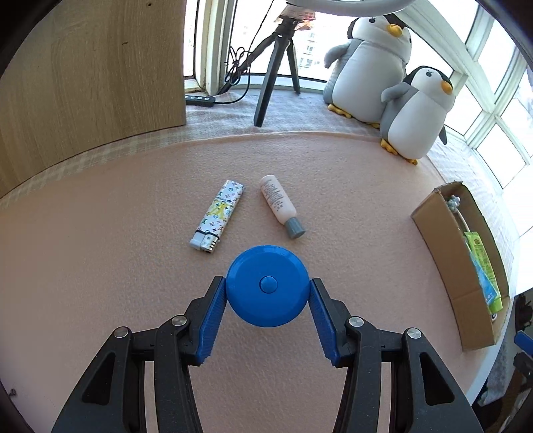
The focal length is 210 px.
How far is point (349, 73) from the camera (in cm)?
30.2
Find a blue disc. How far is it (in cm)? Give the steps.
Location: (267, 281)
Edges: (226, 286), (309, 286)
Span in pixels = 309 − 226 = 83 px
Real span ≈ 4.8 cm
Distance from the camera = focal length × real span / span in pixels = 210 × 4.8 / 83 = 12.1 cm
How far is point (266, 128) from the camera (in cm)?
29.3
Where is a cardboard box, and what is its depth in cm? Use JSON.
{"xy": [441, 229], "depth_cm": 20.4}
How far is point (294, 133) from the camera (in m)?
0.295
